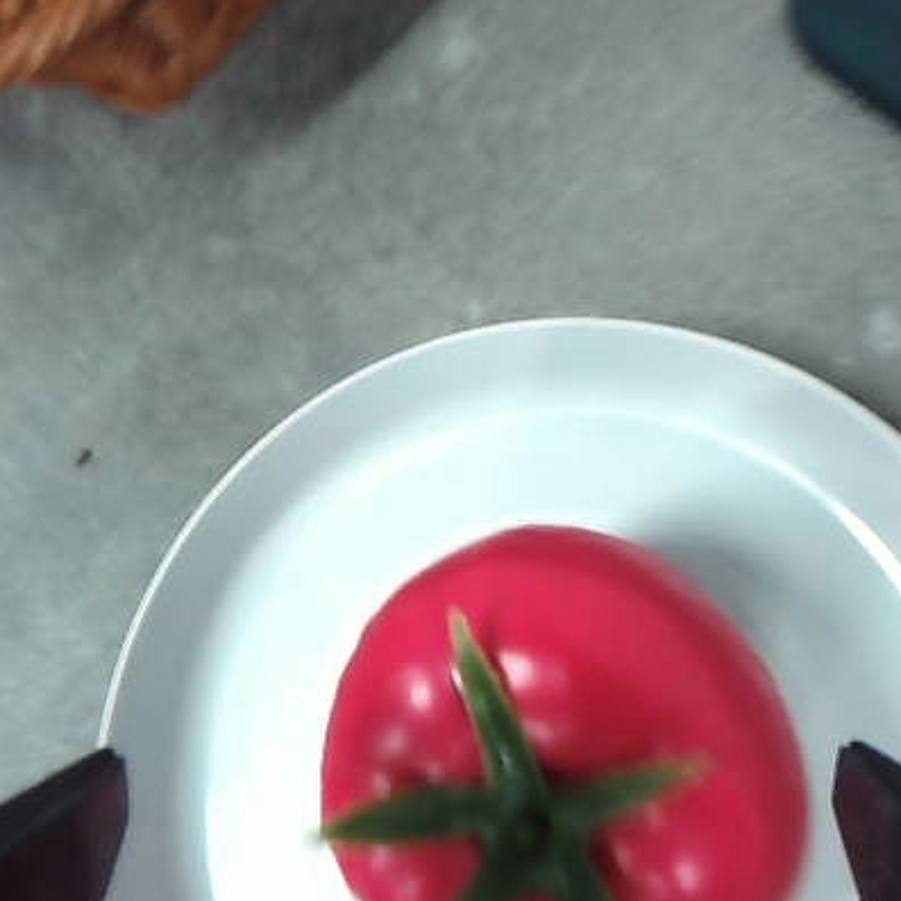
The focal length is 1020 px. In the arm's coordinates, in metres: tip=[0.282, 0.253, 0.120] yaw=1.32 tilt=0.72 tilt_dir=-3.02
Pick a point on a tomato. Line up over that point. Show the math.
Tomato: pixel (559, 786)
Going straight down, the gripper lands at: (527, 785)
Gap right in the image ≈ 0.004 m
Gap up in the image ≈ 0.001 m
Image right, in the arm's axes = (cos(yaw), sin(yaw)) = (cos(1.32), sin(1.32)) = (0.248, 0.969)
Image up, in the arm's axes = (-sin(yaw), cos(yaw)) = (-0.969, 0.248)
Move = gap right * image right + gap up * image up = 0.004 * (0.248, 0.969) + 0.001 * (-0.969, 0.248) = (0.000, 0.004) m
Target = tip + move = (0.282, 0.253) + (0.000, 0.004) = (0.282, 0.257) m
Length of the move = sqrt(0.000^2 + 0.004^2) = 0.004 m
Already lined up (within 0.02 m)? 0.004 < 0.02, so yes
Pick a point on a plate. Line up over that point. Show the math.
Plate: pixel (486, 423)
Going straight down, the gripper lands at: (527, 785)
Gap right in the image ≈ -0.024 m
Gap up in the image ≈ 0.080 m
Image right, in the arm's axes = (cos(yaw), sin(yaw)) = (cos(1.32), sin(1.32)) = (0.248, 0.969)
Image up, in the arm's axes = (-sin(yaw), cos(yaw)) = (-0.969, 0.248)
Move = gap right * image right + gap up * image up = -0.024 * (0.248, 0.969) + 0.080 * (-0.969, 0.248) = (-0.083, -0.003) m
Target = tip + move = (0.282, 0.253) + (-0.083, -0.003) = (0.199, 0.250) m
Length of the move = sqrt((-0.083)^2 + (-0.003)^2) = 0.083 m
Already lined up (within 0.02 m)? 0.083 >= 0.02, so no
